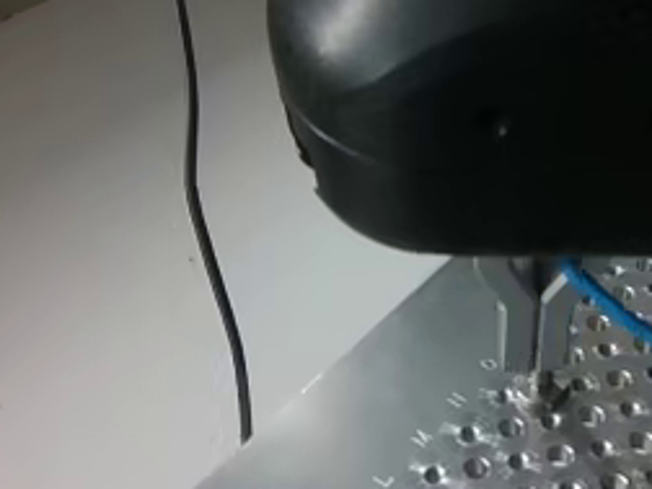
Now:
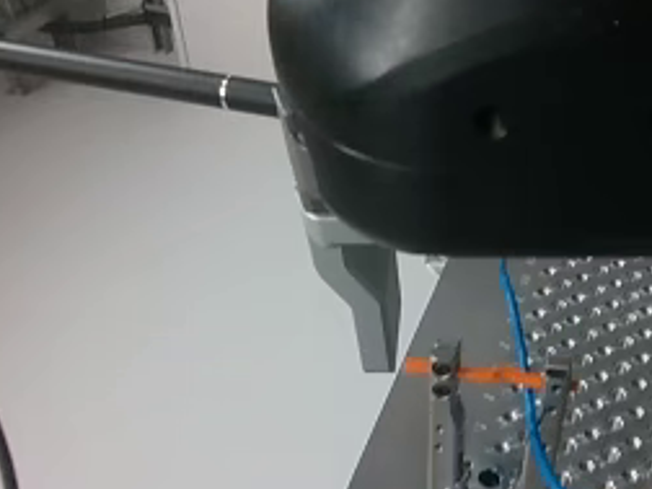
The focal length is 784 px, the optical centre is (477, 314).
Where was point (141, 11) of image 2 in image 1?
out of view
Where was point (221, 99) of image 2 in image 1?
out of view
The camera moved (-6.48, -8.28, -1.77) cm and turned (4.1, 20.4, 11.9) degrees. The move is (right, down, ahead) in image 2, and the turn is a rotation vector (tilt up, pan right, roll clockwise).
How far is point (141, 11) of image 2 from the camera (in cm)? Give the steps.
Same point in image 1: out of view, so can't triangulate
Depth by eye ≈ 210.4 cm
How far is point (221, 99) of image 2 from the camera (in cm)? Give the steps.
Same point in image 1: out of view, so can't triangulate
Depth by eye ≈ 69.5 cm
